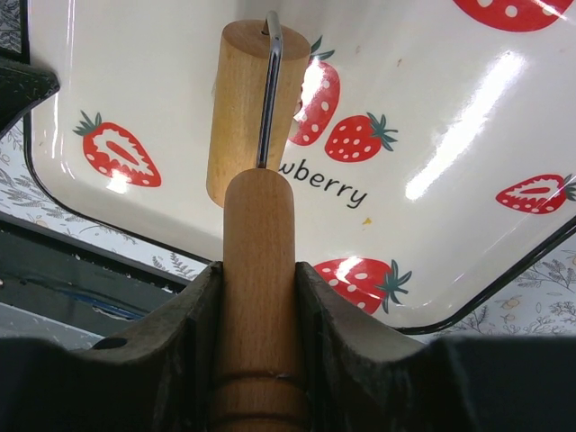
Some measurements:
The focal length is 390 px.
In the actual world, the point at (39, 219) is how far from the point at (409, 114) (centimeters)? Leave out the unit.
30.8

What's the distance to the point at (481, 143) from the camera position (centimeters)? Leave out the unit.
24.4

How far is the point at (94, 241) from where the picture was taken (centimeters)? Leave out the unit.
33.5

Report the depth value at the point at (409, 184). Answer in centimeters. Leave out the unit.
26.7

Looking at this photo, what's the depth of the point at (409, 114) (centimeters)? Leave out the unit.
23.7

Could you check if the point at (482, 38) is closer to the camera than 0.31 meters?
Yes

